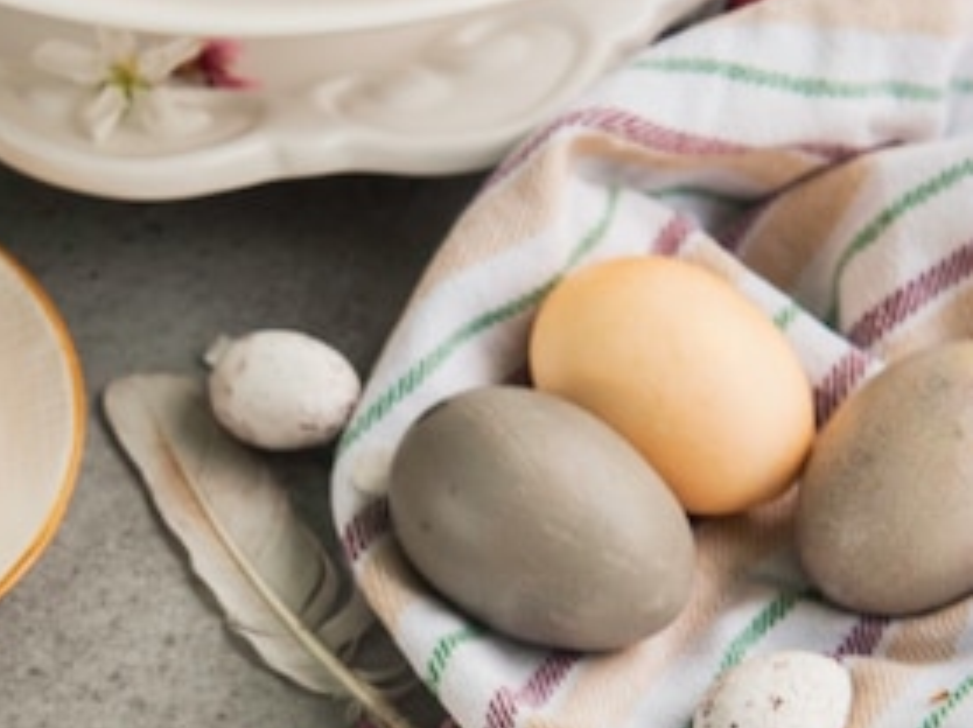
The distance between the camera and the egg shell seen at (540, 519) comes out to 0.723 metres.
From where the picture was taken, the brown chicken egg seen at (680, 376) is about 0.740 metres away.
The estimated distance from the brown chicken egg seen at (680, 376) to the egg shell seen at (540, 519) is 0.041 metres.
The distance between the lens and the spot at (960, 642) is 0.734 metres.
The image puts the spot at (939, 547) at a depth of 0.732 metres.
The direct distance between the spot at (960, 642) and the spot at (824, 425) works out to 0.052 metres.
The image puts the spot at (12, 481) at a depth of 0.749 metres.
